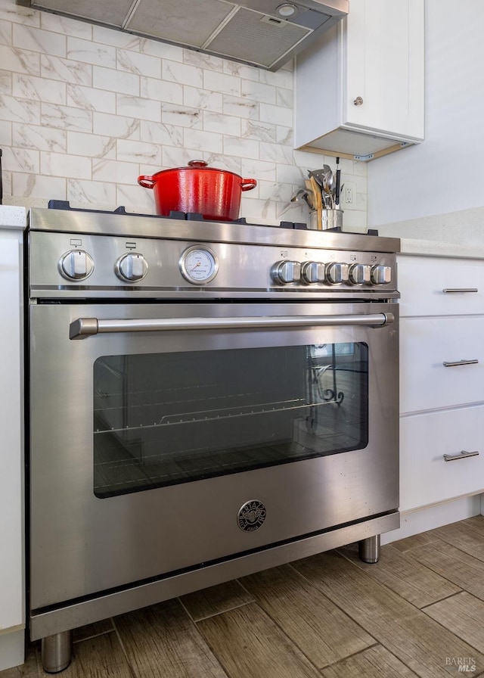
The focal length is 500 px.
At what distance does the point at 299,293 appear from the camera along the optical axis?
48.9 inches

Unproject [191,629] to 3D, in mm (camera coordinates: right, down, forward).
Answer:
(-117, 674, 1155)

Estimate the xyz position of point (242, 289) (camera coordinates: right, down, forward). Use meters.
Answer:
(0.00, -0.12, 1.16)

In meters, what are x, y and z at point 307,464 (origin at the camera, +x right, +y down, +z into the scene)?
(0.17, 0.32, 1.26)

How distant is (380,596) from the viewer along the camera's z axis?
1293mm

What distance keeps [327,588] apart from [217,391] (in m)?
0.64

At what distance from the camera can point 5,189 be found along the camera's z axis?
157 centimetres

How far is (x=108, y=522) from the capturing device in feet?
3.34

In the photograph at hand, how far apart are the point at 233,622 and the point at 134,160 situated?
1.48 m

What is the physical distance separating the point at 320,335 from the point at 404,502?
2.01 ft

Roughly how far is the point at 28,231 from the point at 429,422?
4.05 feet

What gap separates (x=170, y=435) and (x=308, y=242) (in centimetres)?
57

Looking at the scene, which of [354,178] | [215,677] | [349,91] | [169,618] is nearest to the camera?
[215,677]

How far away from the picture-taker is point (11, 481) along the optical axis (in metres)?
0.95

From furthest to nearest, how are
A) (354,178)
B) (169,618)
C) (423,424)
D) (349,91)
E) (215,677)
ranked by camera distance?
(354,178), (349,91), (423,424), (169,618), (215,677)

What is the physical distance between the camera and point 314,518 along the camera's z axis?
1.28 meters

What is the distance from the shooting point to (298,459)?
125 centimetres

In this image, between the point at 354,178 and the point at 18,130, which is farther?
the point at 354,178

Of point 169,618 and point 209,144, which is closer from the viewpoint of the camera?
point 169,618

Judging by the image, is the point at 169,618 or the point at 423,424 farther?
the point at 423,424

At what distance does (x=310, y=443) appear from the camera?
1.28m

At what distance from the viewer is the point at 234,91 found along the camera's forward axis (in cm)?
195

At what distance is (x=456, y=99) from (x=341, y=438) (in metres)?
1.44
